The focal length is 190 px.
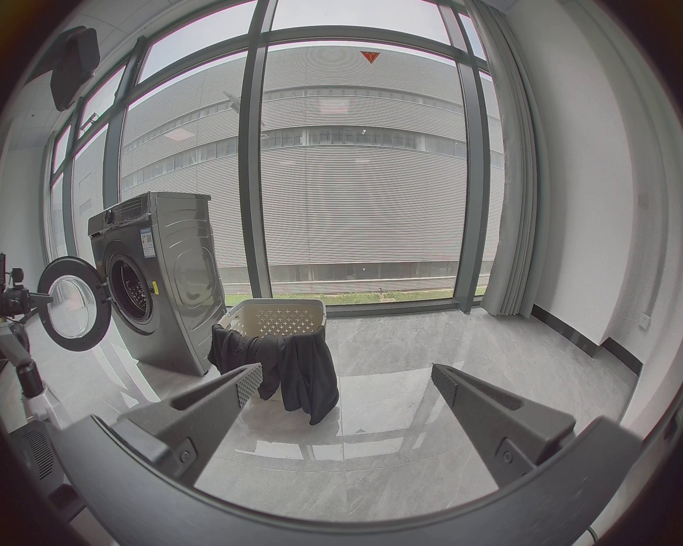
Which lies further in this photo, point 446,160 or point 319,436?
point 446,160

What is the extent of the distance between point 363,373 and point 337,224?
0.86 m

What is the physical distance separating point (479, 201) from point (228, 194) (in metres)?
1.65

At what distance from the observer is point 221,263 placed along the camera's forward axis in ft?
3.82

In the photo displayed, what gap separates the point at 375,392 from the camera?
675 mm

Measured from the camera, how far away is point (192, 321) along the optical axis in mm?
666

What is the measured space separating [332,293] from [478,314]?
44.35 inches

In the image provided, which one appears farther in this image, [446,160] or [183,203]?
[446,160]

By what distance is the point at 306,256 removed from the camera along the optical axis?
1196mm

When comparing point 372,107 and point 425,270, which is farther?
point 425,270

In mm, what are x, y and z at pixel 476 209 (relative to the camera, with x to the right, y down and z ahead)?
(912, -429, 1045)

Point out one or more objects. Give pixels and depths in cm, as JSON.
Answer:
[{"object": "basket", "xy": [274, 319], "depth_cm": 77.0}, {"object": "clothes", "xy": [285, 366], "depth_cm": 50.5}]

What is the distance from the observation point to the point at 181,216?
23.84 inches

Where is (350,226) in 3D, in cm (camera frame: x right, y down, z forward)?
(6.0, -29.8, 115.2)

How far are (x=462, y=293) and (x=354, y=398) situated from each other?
110.6cm

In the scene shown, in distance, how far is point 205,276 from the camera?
31.17 inches

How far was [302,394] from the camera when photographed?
1.679 ft

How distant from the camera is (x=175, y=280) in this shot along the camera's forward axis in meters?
0.58
